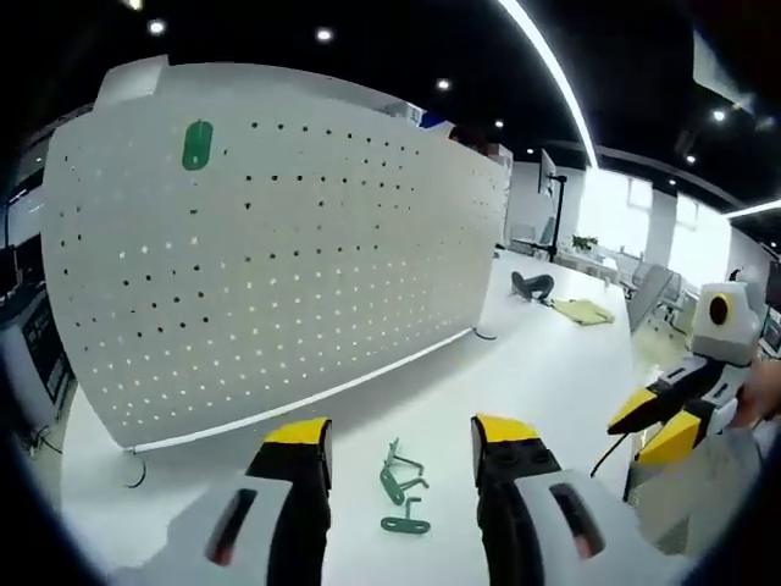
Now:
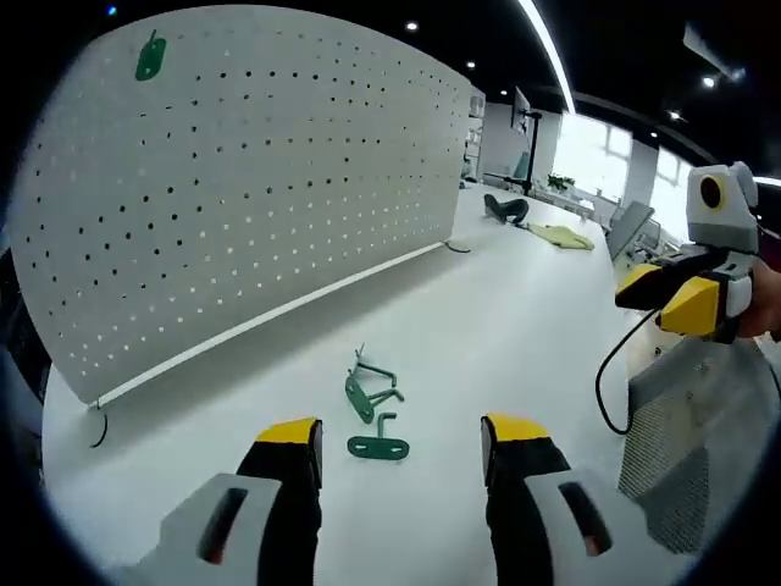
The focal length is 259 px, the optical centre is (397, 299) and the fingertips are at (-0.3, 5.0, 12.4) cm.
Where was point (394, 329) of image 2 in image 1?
[423, 423]
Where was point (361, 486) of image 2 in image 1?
[389, 556]
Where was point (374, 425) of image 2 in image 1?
[403, 507]
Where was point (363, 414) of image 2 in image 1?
[394, 498]
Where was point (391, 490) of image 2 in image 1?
[414, 560]
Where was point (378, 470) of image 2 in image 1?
[404, 544]
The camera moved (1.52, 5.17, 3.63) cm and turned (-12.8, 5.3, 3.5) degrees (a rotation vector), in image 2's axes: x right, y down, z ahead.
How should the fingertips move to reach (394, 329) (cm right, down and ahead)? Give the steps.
In image 1: (423, 423)
Lens distortion: too large to triangulate
Depth: about 30.1 cm
Right of the camera = (x - centre x) * depth / focal length = (394 - 397) * 30.1 / 259 = -0.3 cm
Down from the camera = (y - centre y) * depth / focal length = (329 - 299) * 30.1 / 259 = 3.5 cm
From the fingertips = (right, down, depth) - fingertips = (-0.3, 3.5, 30.1) - (-0.3, 5.0, 12.4) = (0.0, -1.5, 17.7) cm
Would the fingertips close on that exact spot? no
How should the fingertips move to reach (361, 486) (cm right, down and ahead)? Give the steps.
In image 1: (389, 556)
Lens distortion: too large to triangulate
Depth: about 14.7 cm
Right of the camera: about -2.5 cm
Down from the camera: about 13.3 cm
From the fingertips = (right, down, depth) - fingertips = (-2.5, 13.3, 14.7) - (-0.3, 5.0, 12.4) = (-2.2, 8.3, 2.3) cm
Would the fingertips close on that exact spot? no
